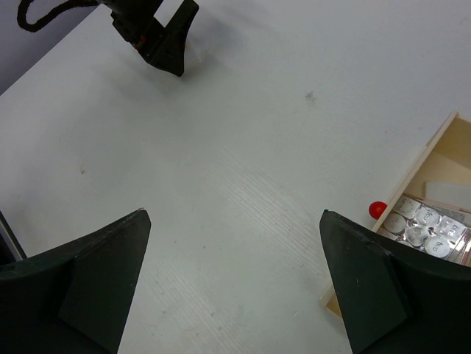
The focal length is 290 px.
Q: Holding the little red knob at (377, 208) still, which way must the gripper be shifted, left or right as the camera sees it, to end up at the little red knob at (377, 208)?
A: right
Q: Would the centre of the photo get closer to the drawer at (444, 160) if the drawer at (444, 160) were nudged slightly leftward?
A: yes
